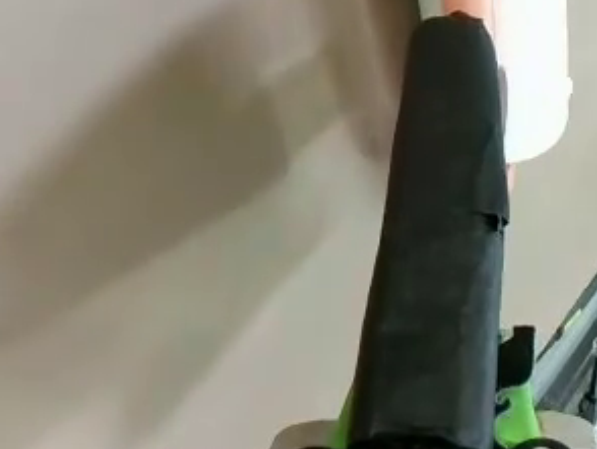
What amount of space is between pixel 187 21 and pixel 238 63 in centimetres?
2.1

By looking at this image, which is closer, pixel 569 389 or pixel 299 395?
pixel 299 395

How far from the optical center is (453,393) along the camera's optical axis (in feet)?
0.325

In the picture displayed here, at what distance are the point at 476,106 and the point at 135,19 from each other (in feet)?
0.243

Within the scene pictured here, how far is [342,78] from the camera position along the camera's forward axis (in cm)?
20.8

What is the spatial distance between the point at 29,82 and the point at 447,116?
0.081 m

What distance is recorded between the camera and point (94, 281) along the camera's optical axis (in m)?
0.167

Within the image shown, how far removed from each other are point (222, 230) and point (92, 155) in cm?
4.8

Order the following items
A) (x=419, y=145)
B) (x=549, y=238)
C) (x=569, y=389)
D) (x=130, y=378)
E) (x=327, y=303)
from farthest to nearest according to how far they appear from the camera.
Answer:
(x=569, y=389)
(x=549, y=238)
(x=327, y=303)
(x=130, y=378)
(x=419, y=145)

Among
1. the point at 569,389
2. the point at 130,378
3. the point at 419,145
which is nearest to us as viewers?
the point at 419,145

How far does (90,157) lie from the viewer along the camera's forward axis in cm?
15.5

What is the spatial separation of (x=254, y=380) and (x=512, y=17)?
0.133 m

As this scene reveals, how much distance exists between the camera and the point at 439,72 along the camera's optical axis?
138mm

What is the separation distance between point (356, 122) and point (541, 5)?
0.066 meters

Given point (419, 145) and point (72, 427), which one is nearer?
point (419, 145)

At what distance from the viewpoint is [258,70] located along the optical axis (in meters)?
0.183

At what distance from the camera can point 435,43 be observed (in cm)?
14.4

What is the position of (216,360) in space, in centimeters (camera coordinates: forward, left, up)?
(21.0, 2.4, -3.9)

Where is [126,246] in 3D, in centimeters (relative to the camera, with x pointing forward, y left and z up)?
(17.1, 4.1, -0.6)

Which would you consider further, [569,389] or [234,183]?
[569,389]

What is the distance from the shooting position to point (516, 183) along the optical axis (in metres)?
0.328

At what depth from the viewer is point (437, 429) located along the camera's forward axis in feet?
0.315

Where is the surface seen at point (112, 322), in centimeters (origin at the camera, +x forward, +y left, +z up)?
(17.5, 4.5, -2.4)
